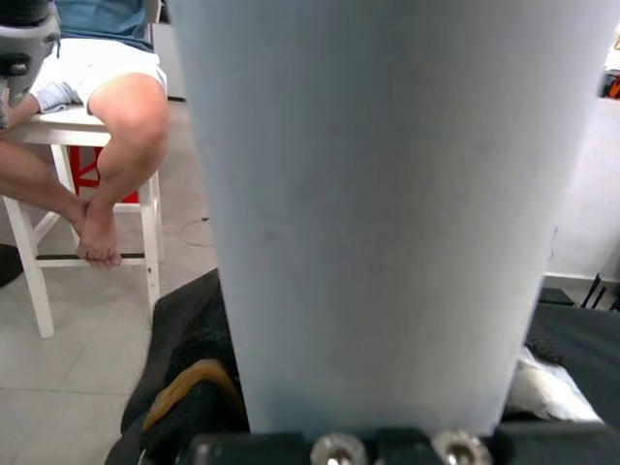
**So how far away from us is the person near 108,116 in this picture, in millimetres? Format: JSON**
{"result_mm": 806}

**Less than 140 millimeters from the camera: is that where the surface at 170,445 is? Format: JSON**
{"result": true}

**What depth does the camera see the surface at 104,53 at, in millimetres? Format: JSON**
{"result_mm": 850}

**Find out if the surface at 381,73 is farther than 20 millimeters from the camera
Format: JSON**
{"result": true}

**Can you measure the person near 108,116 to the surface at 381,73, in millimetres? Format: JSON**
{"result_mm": 904}

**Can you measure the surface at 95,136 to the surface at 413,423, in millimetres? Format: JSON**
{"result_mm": 953}

